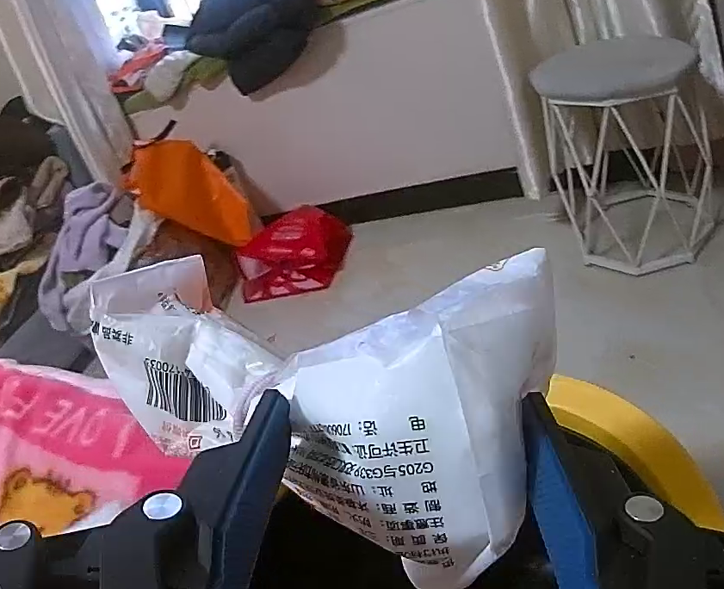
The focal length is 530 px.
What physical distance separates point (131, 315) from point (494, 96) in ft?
4.342

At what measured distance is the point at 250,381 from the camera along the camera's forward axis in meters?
0.145

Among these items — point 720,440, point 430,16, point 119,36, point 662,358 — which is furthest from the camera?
point 119,36

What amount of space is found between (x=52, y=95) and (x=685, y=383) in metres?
2.081

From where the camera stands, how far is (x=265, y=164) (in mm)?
1717

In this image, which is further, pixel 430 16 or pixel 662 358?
pixel 430 16

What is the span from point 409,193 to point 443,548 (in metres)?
1.555

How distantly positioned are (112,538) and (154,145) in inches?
63.08

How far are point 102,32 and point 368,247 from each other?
4.783 feet

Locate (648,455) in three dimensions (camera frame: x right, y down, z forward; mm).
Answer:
(128, 75, 207)

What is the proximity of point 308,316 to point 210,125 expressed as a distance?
776mm

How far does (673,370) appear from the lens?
80.3cm

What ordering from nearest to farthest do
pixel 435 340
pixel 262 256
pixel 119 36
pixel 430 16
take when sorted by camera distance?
pixel 435 340
pixel 430 16
pixel 262 256
pixel 119 36

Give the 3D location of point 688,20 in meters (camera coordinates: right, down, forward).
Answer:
(0.722, -0.614, 0.899)

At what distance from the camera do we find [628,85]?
31.08 inches

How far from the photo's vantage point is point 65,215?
4.946 ft

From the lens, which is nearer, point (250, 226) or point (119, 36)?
point (250, 226)

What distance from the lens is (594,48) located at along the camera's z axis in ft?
3.163

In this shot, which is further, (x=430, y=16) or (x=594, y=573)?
(x=430, y=16)

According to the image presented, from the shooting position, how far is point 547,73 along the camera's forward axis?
3.143 ft

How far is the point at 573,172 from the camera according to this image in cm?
116.5

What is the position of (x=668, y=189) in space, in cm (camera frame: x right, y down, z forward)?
(75.8, -25.9, 113.6)

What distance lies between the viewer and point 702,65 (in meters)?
0.947
